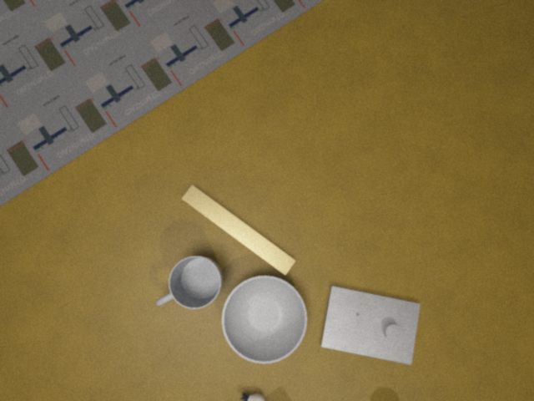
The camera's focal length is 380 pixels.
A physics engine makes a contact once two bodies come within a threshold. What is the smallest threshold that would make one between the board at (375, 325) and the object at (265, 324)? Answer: Approx. 4 cm
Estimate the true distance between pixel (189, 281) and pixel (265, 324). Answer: Approx. 14 cm
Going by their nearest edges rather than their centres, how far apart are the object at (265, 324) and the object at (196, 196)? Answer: Approx. 2 cm
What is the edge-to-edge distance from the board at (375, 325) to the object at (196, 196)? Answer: Approx. 7 cm
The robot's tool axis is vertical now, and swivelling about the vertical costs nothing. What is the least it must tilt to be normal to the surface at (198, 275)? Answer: Approx. 0 degrees
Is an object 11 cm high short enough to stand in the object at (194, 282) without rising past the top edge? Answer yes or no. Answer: No
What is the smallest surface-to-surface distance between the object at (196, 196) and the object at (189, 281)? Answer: Approx. 5 cm
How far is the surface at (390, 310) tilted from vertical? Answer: Approx. 90 degrees
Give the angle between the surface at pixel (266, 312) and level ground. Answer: Approx. 0 degrees
